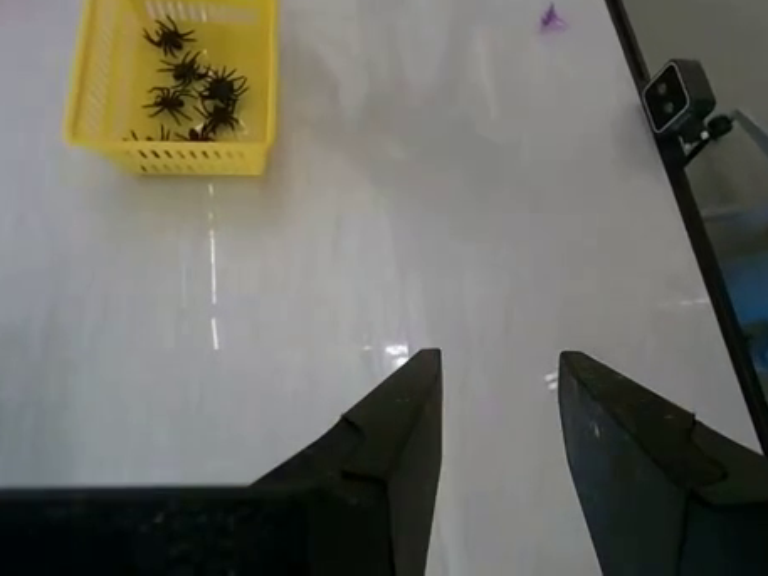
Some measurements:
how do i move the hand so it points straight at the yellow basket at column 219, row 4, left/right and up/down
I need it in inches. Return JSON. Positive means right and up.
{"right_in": -7.1, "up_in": 4.3}
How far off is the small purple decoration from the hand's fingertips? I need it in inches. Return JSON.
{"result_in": 17.5}
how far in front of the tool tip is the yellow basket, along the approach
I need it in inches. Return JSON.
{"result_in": 13.2}
